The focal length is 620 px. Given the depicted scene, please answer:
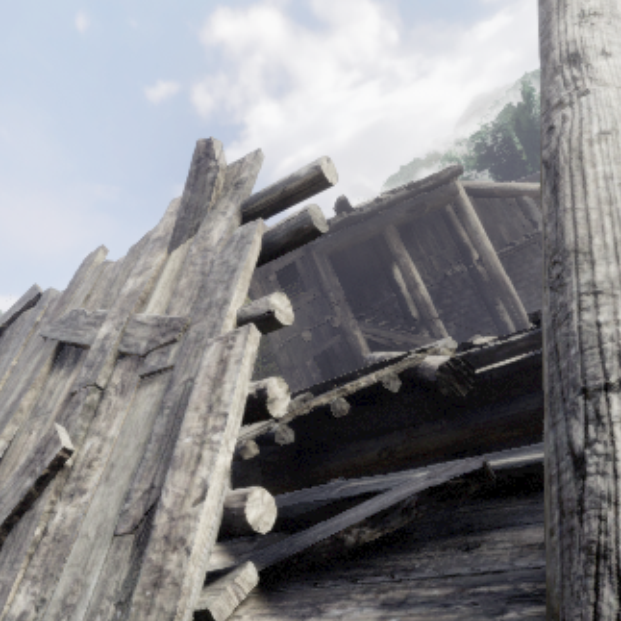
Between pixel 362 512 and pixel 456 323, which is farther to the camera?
pixel 456 323

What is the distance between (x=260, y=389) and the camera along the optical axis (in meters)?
3.44

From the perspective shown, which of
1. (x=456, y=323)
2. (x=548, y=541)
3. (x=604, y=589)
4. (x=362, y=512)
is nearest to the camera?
(x=604, y=589)

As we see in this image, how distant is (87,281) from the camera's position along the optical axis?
654cm

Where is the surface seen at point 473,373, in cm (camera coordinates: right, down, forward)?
(173, 72, 685)

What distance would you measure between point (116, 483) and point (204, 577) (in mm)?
1175

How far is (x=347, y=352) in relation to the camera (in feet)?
62.3

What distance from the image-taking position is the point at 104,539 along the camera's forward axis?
332 centimetres

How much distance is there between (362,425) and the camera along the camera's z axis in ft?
26.3

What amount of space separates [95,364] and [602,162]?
147 inches

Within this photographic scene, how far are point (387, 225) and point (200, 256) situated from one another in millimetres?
14694

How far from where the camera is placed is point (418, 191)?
1930 cm

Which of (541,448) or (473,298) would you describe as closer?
(541,448)

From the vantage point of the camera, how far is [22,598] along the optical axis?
133 inches

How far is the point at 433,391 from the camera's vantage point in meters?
7.23

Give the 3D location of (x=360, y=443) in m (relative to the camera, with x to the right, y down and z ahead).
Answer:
(0.64, 1.76, 8.02)

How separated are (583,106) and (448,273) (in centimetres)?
1854

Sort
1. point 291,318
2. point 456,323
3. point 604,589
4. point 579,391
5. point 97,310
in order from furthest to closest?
point 456,323
point 97,310
point 291,318
point 579,391
point 604,589

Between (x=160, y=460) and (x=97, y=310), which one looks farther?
(x=97, y=310)

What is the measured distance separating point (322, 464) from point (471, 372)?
2541mm

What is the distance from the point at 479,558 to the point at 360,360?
1625cm

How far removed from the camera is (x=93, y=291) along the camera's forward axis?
6256mm

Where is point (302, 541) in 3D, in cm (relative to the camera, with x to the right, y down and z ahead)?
(-4, 121, 308)
